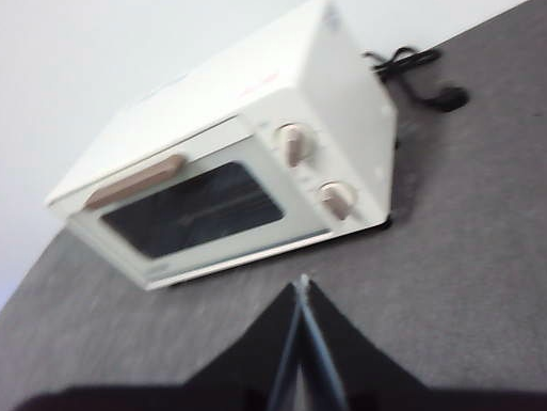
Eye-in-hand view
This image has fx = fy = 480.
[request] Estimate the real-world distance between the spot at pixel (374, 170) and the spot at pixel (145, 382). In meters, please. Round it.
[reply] about 0.35 meters
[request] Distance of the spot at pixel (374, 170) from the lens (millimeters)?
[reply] about 490 millimeters
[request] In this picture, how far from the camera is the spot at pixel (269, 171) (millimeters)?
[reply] about 464 millimeters
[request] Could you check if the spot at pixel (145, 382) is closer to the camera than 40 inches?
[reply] yep
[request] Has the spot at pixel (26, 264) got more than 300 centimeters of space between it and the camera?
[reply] nope
